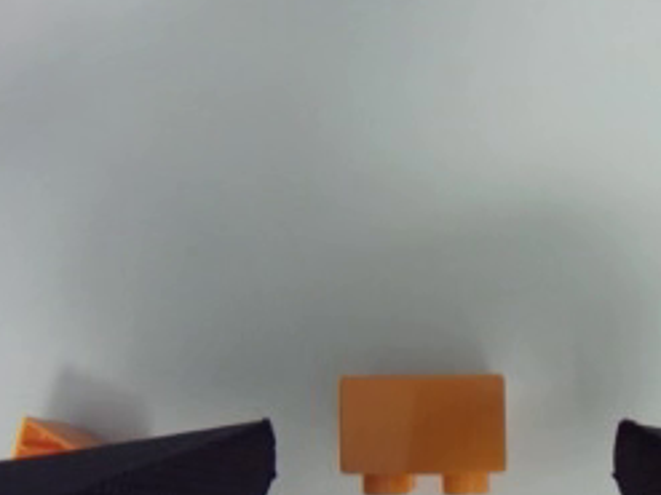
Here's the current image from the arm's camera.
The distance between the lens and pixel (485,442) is 11cm.
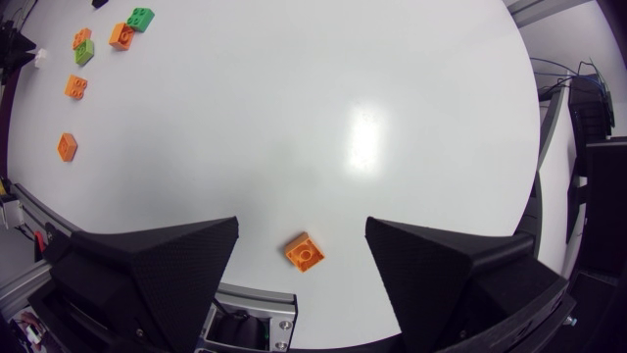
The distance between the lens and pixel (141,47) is 21cm.
